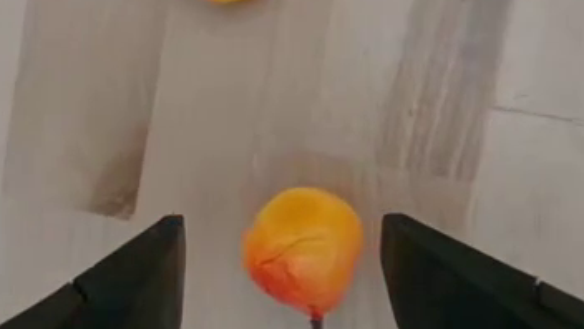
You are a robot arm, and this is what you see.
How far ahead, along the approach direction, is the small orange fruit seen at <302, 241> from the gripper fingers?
0.018 m or so.
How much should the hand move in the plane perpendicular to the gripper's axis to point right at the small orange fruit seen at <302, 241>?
Go 0.007 m right and 0.012 m down.
